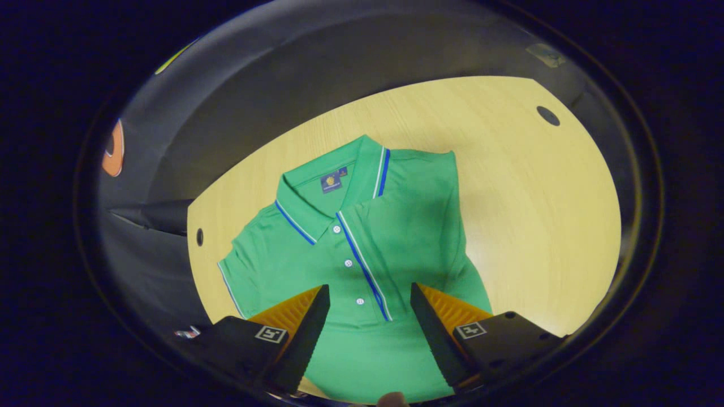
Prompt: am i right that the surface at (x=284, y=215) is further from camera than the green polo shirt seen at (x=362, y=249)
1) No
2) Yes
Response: 2) Yes

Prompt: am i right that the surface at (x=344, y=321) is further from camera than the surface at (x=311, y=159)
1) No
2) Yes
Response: 1) No

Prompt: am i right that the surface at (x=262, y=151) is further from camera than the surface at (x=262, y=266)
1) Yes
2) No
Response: 1) Yes

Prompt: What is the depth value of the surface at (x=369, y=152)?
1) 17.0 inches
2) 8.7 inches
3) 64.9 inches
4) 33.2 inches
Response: 2) 8.7 inches

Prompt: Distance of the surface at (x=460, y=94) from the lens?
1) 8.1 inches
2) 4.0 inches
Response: 1) 8.1 inches

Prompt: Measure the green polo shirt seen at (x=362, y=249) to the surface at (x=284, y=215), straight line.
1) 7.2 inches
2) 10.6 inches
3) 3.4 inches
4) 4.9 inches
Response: 4) 4.9 inches

